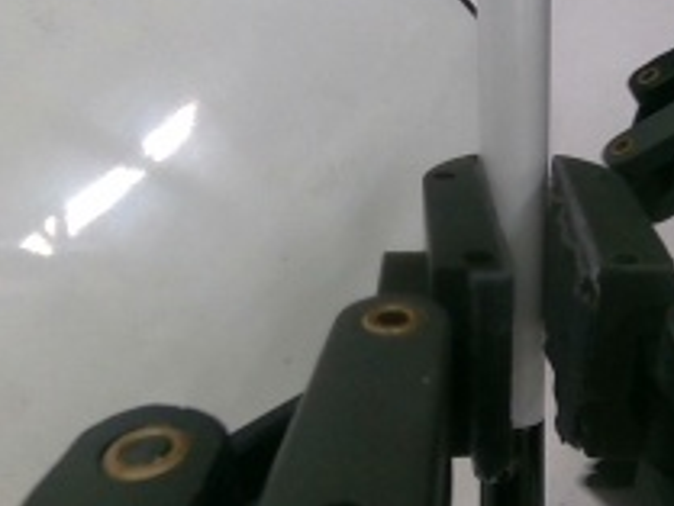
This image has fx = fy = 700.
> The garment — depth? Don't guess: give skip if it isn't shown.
skip
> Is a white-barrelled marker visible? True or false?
true
